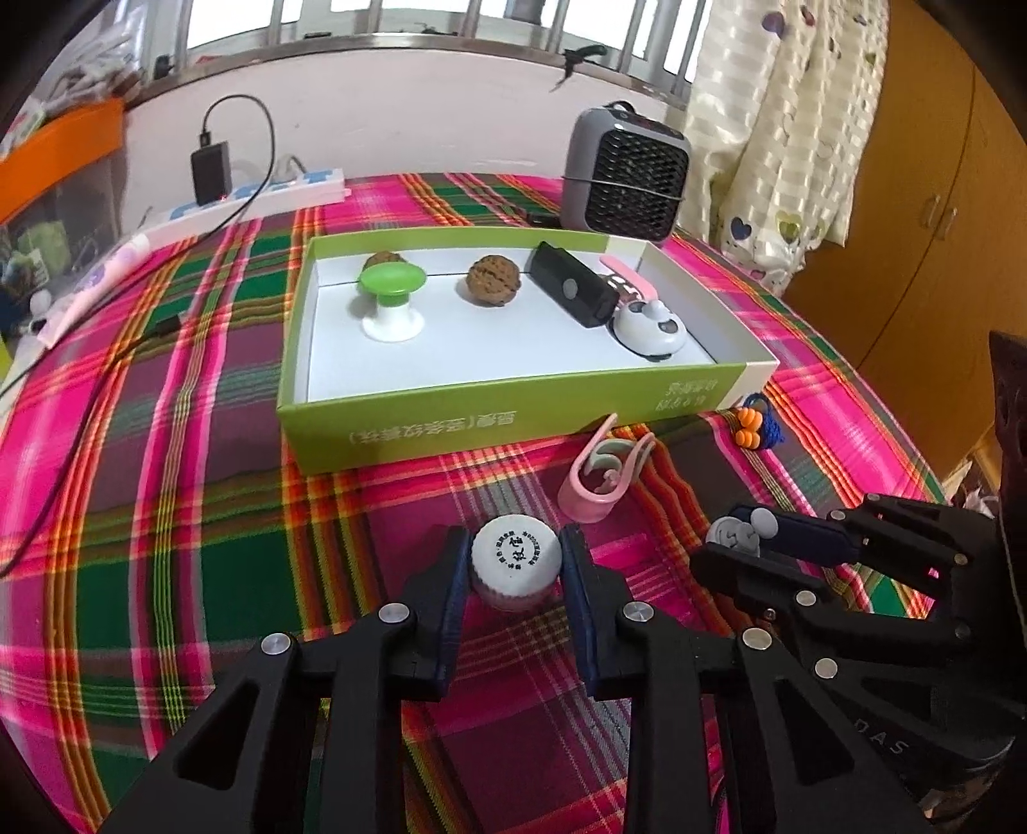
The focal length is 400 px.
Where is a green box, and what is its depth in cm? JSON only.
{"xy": [337, 426], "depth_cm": 11.8}
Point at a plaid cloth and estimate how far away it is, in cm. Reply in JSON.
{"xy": [187, 539], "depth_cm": 10.5}
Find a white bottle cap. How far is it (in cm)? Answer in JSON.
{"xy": [515, 554], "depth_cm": 10.9}
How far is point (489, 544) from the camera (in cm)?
11.0
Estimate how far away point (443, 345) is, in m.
0.192
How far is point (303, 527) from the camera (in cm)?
12.0
